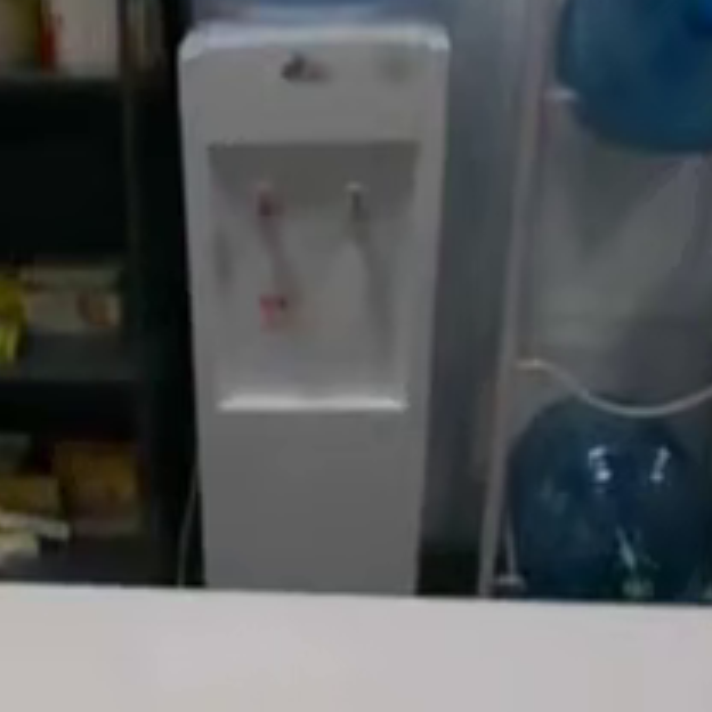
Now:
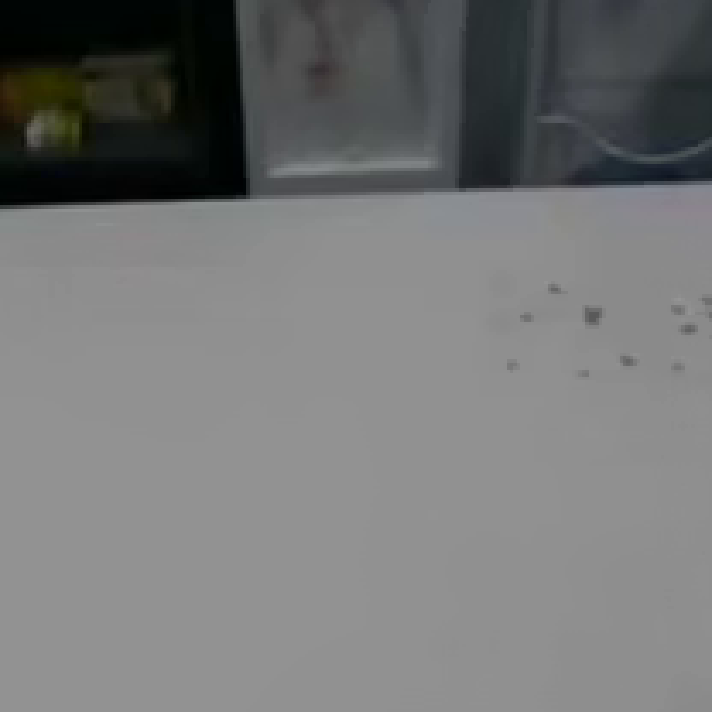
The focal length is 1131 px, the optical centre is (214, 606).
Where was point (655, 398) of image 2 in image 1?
out of view
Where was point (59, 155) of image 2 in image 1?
out of view
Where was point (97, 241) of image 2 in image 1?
out of view
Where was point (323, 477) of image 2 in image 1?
out of view
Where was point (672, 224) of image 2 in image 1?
out of view
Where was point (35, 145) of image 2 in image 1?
out of view
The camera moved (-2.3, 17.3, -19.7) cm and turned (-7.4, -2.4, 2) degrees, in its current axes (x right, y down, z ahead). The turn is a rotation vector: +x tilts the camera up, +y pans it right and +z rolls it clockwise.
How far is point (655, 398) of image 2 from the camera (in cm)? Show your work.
Match in image 1: out of view, so can't triangulate
Estimated depth ~ 46.5 cm
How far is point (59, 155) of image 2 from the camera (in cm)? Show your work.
Match in image 1: out of view, so can't triangulate
Estimated depth ~ 171.3 cm
